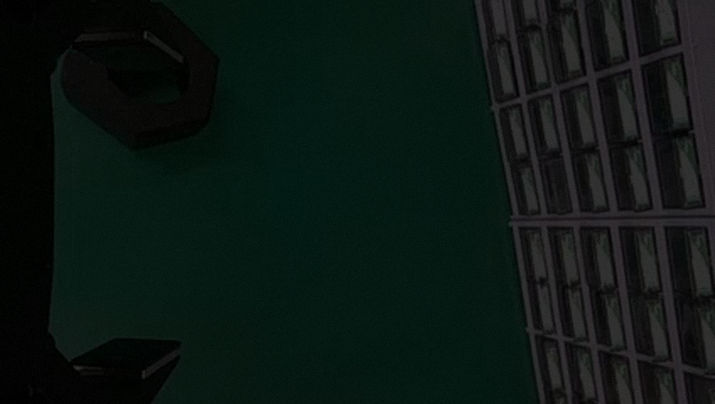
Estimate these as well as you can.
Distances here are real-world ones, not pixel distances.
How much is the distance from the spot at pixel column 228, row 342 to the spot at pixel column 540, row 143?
42.9 cm.
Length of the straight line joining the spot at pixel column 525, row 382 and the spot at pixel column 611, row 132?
36.7 cm.
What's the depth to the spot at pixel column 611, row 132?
40.1 cm.
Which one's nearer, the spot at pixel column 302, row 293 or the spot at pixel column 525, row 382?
The spot at pixel column 302, row 293.
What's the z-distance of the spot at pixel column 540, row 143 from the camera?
46.8 cm.
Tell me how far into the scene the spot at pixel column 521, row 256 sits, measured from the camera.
51.4 cm.
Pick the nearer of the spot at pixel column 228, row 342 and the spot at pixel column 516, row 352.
The spot at pixel column 228, row 342.
